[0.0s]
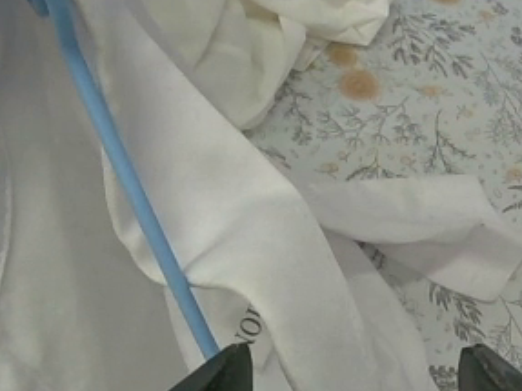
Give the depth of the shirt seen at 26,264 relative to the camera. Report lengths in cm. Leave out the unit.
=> 18.3
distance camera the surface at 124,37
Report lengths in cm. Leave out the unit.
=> 17.4
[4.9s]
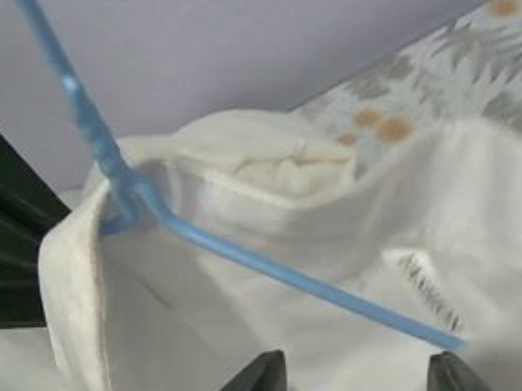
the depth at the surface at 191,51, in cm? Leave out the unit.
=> 82.9
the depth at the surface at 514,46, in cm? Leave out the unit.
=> 83.0
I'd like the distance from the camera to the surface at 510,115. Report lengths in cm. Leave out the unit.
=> 75.9
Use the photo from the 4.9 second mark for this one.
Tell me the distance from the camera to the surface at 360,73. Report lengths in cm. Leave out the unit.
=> 87.7
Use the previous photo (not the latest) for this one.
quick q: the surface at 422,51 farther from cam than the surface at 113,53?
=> yes
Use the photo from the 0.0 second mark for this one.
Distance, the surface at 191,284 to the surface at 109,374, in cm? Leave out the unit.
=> 5.8
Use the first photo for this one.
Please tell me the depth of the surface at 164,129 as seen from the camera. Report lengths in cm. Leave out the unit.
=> 18.4
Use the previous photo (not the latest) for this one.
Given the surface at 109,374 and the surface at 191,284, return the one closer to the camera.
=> surface at 191,284
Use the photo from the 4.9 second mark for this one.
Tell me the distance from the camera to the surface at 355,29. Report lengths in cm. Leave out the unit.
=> 90.3
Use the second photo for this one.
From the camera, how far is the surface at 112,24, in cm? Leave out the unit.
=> 77.1
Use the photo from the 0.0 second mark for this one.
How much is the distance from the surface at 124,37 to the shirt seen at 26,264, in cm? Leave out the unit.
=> 6.0
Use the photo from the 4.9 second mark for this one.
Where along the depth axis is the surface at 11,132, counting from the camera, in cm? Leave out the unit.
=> 79.1
